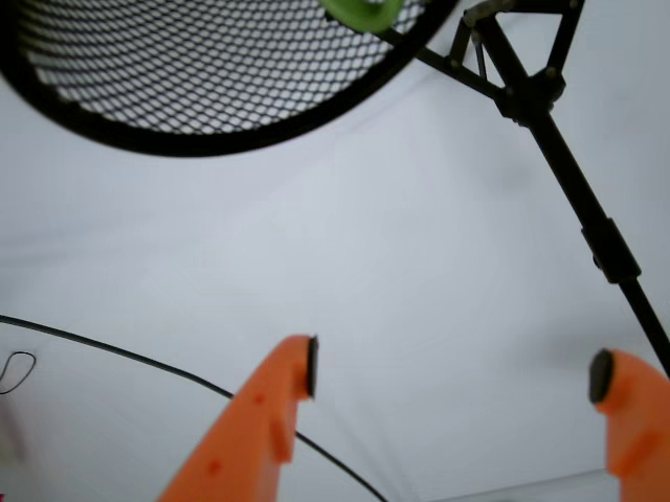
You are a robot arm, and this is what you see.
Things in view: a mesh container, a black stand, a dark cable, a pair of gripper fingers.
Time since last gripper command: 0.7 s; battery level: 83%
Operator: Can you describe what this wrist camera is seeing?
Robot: Two orange gripper fingers with dark tips reach in from the bottom of the view, over a plain pale surface. A round black mesh container with something green in it is at the top left, and a thin black stand runs down the right side. A dark cable crosses the lower left.
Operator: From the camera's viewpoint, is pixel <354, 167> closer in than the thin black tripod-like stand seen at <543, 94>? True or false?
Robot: False
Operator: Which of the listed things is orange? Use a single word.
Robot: Fingers
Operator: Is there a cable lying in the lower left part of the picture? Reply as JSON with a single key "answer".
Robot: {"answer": "yes"}
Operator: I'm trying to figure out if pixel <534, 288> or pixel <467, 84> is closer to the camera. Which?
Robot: It looks like pixel <467, 84> is nearer.
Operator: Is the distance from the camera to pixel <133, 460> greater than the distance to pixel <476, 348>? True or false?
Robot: True
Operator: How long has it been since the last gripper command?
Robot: It has been 0.7 s since the last gripper command.
